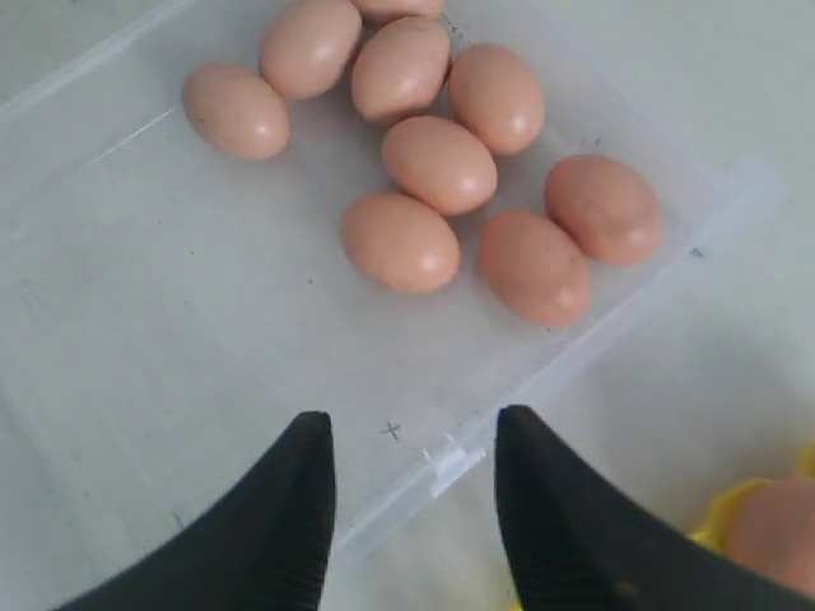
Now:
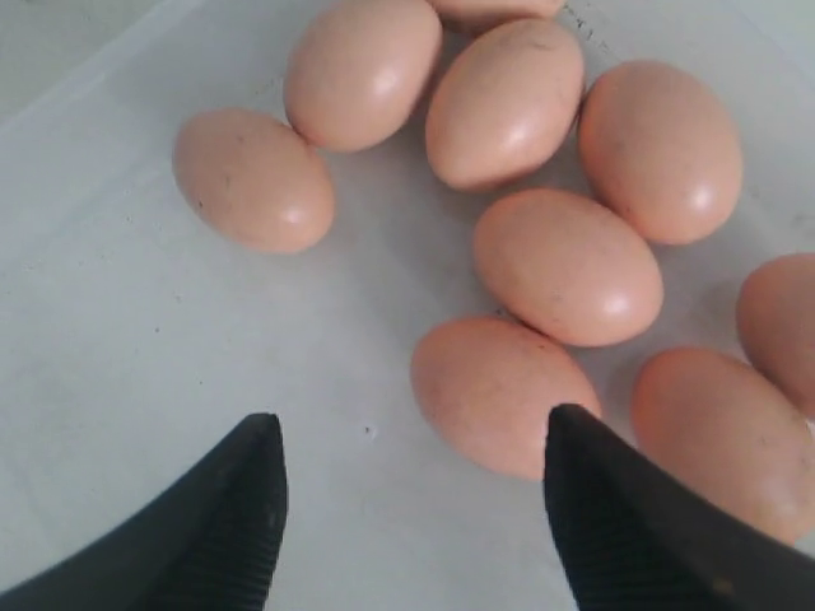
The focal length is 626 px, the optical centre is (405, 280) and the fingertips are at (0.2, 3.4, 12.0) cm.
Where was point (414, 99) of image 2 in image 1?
[344, 64]
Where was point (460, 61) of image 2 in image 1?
[373, 40]
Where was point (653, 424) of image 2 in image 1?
[491, 255]
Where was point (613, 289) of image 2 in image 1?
[467, 172]
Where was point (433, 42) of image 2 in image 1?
[356, 29]
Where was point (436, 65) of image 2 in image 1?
[357, 43]
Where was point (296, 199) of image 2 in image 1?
[265, 119]
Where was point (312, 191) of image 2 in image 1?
[276, 116]
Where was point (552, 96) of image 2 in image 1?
[429, 59]
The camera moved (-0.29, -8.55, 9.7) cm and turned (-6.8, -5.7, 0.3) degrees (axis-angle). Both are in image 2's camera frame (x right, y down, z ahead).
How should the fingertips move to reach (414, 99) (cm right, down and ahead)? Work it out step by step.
Match in image 1: (344, 64)
Lens distortion: small
With the camera's turn undone = (344, 64) rotated by (6.8, 5.7, -0.3) degrees = (404, -22)
Parallax in y = -22 − 99 = -121 px
Pixels from centre = -22 − 280 = -302 px
Depth = (focal length × move down − pixels from centre × move ahead) ÷ parallax = (626 × (-8.55) − (-302) × 9.7) ÷ (-121) = (-5352.3 − (-2929.4)) ÷ (-121) = -2422.9 ÷ (-121) = 20.0 cm
Right of the camera = (x − centre x) × depth ÷ focal length = (414 − 405) × 20.0 ÷ 626 = 0.3 cm
Down from the camera = (y − centre y) × depth ÷ focal length = (99 − 280) × 20.0 ÷ 626 = -5.8 cm
From the fingertips = (right, down, depth) − fingertips = (0.3, -5.8, 20.0) − (0.2, 3.4, 12.0) = (0.1, -9.2, 8.0) cm
Is that point where the fingertips would close? no
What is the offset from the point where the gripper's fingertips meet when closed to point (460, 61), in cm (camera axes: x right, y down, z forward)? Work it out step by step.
Match in image 1: (373, 40)
Lens distortion: small
With the camera's turn undone = (373, 40) rotated by (6.8, 5.7, -0.3) degrees = (434, -50)
Parallax in y = -50 − 61 = -111 px
Pixels from centre = -50 − 280 = -330 px
Depth = (focal length × move down − pixels from centre × move ahead) ÷ parallax = (626 × (-8.55) − (-330) × 9.7) ÷ (-111) = (-5352.3 − (-3201)) ÷ (-111) = -2151.3 ÷ (-111) = 19.4 cm
Right of the camera = (x − centre x) × depth ÷ focal length = (460 − 405) × 19.4 ÷ 626 = 1.7 cm
Down from the camera = (y − centre y) × depth ÷ focal length = (61 − 280) × 19.4 ÷ 626 = -6.8 cm
From the fingertips = (right, down, depth) − fingertips = (1.7, -6.8, 19.4) − (0.2, 3.4, 12.0) = (1.5, -10.2, 7.4) cm
Is that point where the fingertips would close? no
